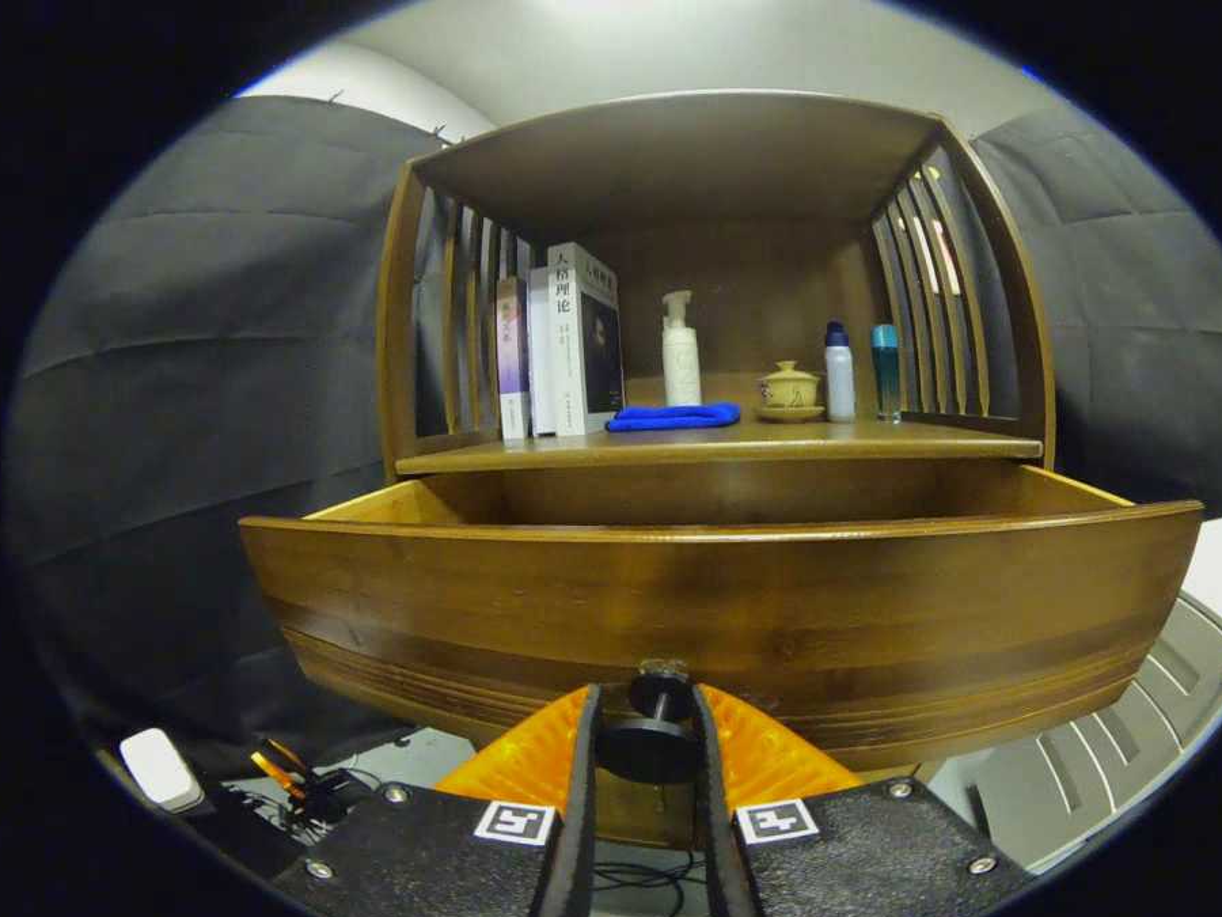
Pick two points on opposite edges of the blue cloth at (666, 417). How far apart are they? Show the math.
Actual span ≈ 15.1 cm
Endpoints: (610, 420), (738, 414)
Span in the image = √((738 - 610)² + (420 - 414)²) = 128 px
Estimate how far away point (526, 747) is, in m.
0.096
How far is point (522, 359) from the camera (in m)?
0.504
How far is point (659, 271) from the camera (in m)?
0.581
